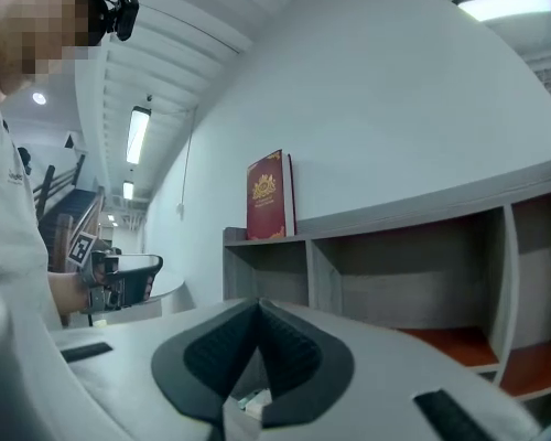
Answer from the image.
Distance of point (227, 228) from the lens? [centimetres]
51.9cm

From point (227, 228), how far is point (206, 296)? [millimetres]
538mm

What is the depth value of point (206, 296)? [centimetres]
82.2cm

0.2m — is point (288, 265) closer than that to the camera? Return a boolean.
false

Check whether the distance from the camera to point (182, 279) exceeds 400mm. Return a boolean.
true

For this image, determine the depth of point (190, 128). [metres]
1.481m

